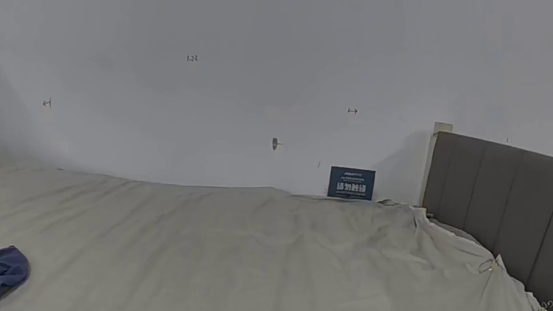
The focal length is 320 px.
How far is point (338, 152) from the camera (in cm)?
119.5
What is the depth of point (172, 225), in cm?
75.9
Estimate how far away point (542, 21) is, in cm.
106.8
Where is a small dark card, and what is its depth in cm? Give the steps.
Location: (346, 184)
Opposite edges: (329, 181), (373, 185)
Apparent size = sqrt((373 - 329)**2 + (185 - 181)**2) = 44 px
Actual size ~ 17.4 cm
Depth = focal length * actual size / apparent size = 320 * 17.4 / 44 = 126.5 cm
